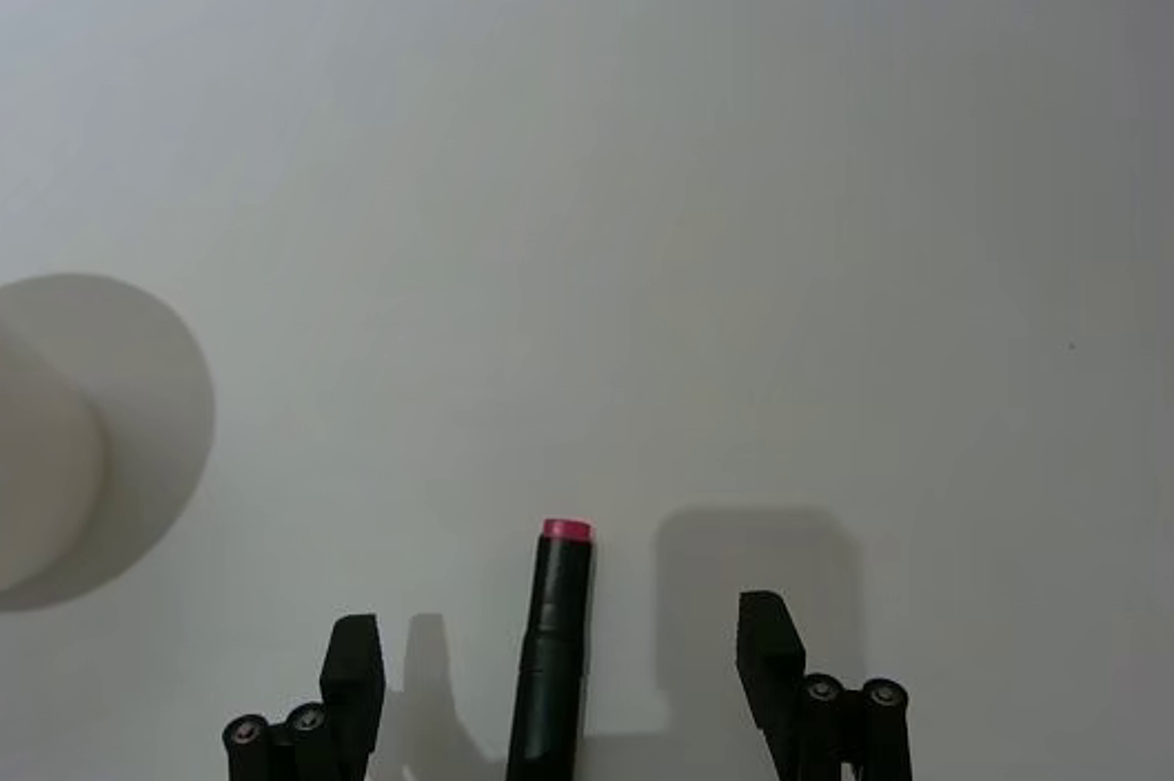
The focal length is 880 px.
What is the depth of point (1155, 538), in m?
0.249
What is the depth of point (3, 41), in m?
0.298
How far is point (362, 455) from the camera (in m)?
0.248
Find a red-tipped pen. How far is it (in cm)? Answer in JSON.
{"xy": [553, 609], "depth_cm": 21.9}
